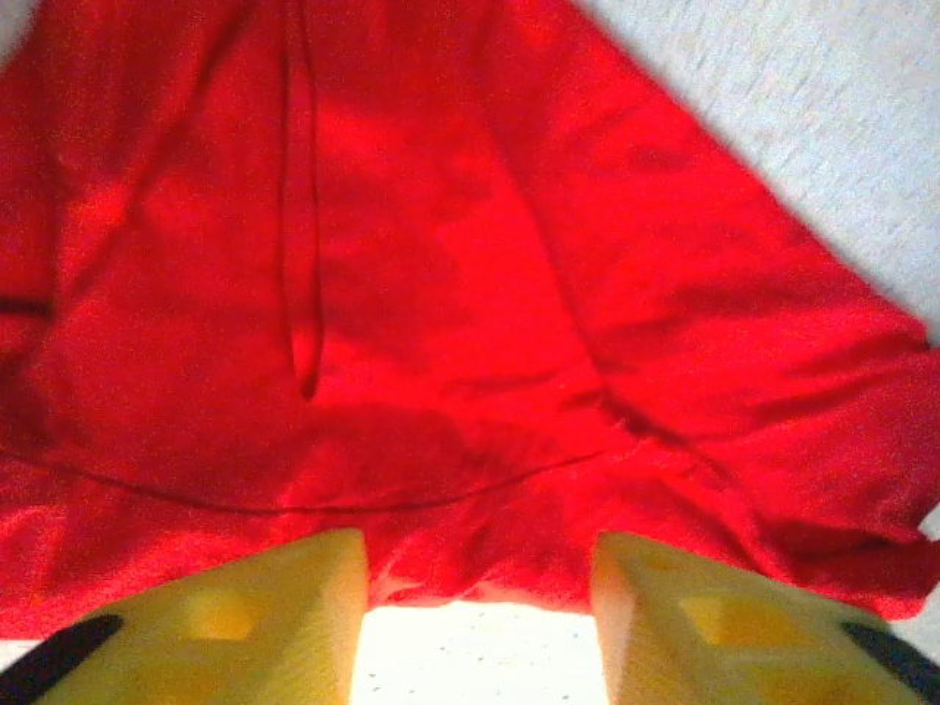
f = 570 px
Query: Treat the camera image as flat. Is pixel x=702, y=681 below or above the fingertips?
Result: In the camera image, pixel x=702, y=681 is below the fingertips.
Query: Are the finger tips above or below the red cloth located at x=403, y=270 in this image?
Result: In the image, the finger tips are below the red cloth located at x=403, y=270.
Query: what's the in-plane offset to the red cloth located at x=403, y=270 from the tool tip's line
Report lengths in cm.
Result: Relative to where the gripper currently aims, the red cloth lies 2.4 cm to the left and 1.4 cm up.
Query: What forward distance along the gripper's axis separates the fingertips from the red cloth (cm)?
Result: Only counting the approach direction, the red cloth is forward of the fingertip plane by 10.3 cm.
